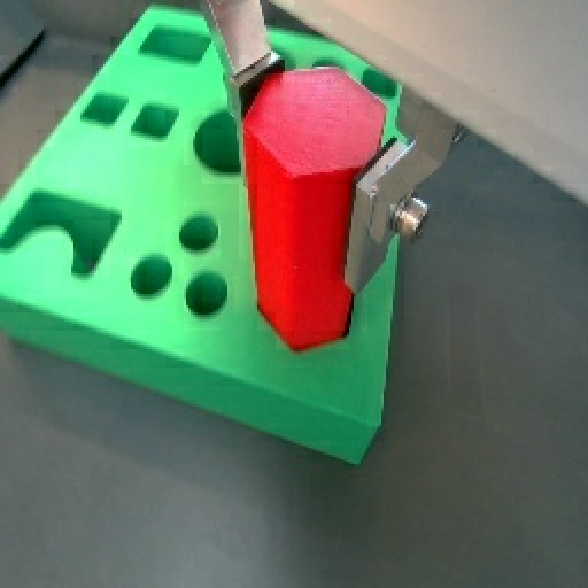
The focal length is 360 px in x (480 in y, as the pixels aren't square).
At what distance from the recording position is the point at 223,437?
7.70 inches

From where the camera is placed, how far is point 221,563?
0.557 ft

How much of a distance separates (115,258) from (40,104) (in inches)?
8.67

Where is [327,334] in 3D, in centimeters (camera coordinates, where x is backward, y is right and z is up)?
(-16.6, 1.8, -1.4)

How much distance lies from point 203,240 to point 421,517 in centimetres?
16.4

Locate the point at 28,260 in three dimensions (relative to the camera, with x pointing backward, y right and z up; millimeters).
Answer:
(-184, -134, 13)

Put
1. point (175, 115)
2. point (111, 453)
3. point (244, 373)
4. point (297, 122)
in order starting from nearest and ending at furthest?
point (297, 122), point (244, 373), point (111, 453), point (175, 115)

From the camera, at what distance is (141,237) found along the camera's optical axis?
0.634 feet

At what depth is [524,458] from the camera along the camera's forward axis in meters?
0.196

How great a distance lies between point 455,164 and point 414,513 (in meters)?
0.218

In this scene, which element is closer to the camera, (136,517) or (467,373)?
(136,517)

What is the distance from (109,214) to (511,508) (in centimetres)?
25.0

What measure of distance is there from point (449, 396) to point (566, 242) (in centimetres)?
14.7

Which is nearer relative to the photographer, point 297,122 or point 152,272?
point 297,122

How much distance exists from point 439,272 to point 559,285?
84 millimetres

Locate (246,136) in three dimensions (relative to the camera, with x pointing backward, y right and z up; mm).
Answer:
(-124, -14, 41)

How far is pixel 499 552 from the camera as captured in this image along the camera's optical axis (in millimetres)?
176

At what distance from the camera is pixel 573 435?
0.665 feet

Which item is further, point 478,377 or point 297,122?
point 478,377

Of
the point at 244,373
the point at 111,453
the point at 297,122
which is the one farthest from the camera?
the point at 111,453

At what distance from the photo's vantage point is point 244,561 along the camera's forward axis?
17.1 centimetres

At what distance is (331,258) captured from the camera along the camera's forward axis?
137 millimetres

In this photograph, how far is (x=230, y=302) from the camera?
17.7 centimetres
